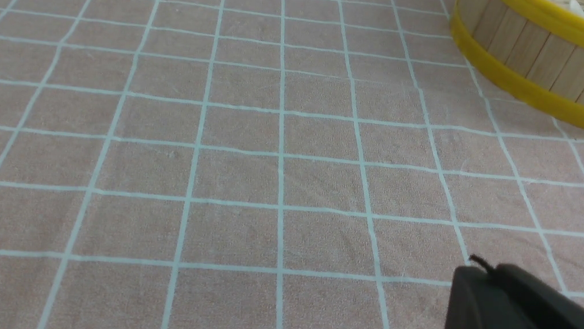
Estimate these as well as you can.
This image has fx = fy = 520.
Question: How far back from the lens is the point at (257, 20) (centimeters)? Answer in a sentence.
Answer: The camera sees the point at (257, 20) at a depth of 39.9 cm.

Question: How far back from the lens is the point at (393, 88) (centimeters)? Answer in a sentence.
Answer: The camera sees the point at (393, 88) at a depth of 35.5 cm.

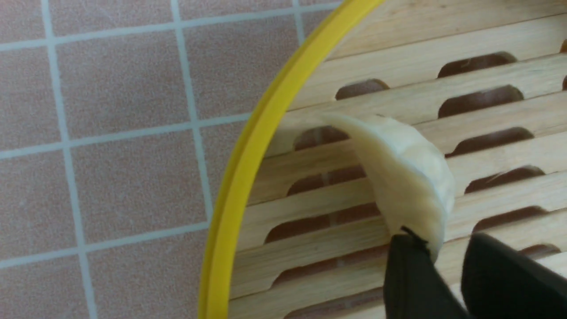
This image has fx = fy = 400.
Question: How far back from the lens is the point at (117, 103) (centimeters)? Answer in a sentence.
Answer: The camera sees the point at (117, 103) at a depth of 15.5 cm.

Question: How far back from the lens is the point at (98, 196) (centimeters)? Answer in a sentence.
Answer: The camera sees the point at (98, 196) at a depth of 15.2 cm.

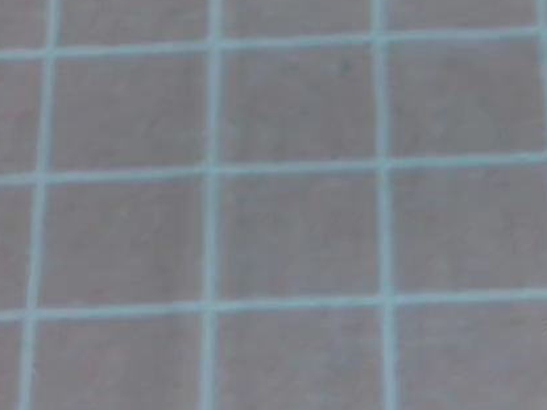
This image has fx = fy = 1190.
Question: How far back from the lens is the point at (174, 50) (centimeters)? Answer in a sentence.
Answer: The camera sees the point at (174, 50) at a depth of 35.1 cm.

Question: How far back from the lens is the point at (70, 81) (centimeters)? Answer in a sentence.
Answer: The camera sees the point at (70, 81) at a depth of 35.5 cm.

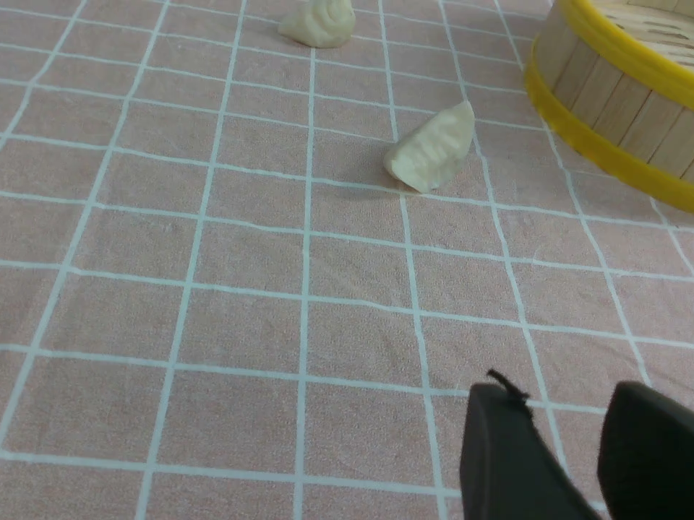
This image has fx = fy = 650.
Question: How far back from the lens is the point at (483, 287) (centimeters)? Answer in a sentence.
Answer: The camera sees the point at (483, 287) at a depth of 29.2 cm.

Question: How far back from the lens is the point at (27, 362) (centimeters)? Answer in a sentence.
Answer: The camera sees the point at (27, 362) at a depth of 22.0 cm.

